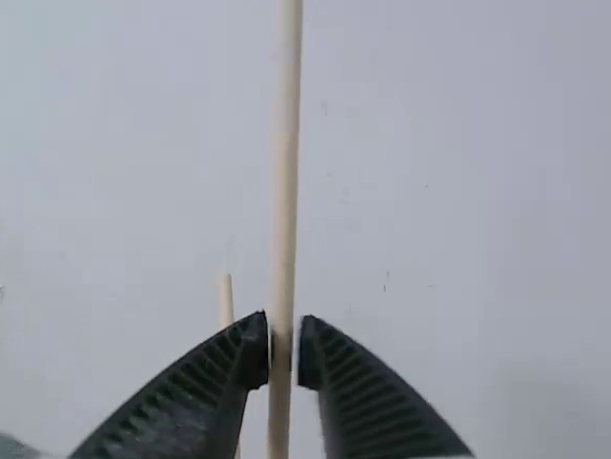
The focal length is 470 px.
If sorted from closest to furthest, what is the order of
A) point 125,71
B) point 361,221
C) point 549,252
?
point 549,252, point 361,221, point 125,71

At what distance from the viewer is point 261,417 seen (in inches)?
13.92

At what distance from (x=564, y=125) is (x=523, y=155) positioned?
0.073 feet

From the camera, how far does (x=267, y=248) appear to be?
321 millimetres

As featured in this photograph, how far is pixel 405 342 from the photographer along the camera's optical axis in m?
0.295

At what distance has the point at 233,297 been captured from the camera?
341 mm

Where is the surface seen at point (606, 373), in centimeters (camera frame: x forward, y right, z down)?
(25.7, 16.2, 7.8)

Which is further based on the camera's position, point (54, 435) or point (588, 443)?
point (54, 435)

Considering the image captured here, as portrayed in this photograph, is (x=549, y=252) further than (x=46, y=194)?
No

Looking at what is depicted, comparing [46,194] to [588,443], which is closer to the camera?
[588,443]

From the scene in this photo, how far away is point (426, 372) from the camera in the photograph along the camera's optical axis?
29.5cm

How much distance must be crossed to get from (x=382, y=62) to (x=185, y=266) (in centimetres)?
20.1

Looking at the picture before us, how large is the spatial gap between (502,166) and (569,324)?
0.305 feet

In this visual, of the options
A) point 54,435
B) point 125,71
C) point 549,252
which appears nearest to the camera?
point 549,252

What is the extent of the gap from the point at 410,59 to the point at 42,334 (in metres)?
0.400

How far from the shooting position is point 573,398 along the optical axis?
0.872 ft

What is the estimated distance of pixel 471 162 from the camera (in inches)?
10.05

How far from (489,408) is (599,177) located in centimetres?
14.7

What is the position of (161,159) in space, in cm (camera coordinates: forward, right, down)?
(34.1, -10.3, -5.0)

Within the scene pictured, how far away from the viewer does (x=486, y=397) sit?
28.4 cm

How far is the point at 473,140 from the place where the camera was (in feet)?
0.830

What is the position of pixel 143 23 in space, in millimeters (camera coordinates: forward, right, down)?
(319, -108, -137)

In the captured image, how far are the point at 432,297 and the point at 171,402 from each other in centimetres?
21.6
